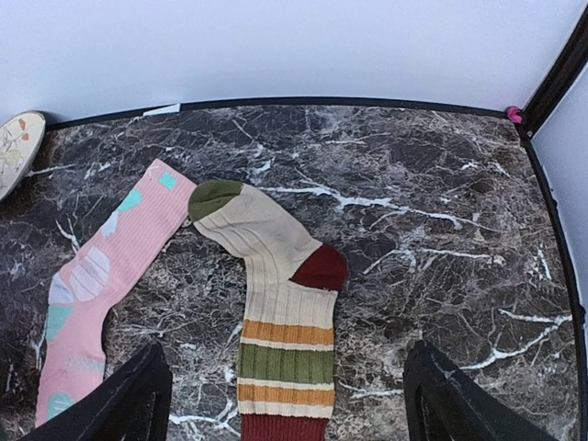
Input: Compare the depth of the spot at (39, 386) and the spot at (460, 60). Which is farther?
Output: the spot at (460, 60)
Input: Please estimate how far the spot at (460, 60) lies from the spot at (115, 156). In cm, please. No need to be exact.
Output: approximately 48cm
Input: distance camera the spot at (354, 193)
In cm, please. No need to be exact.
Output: approximately 34cm
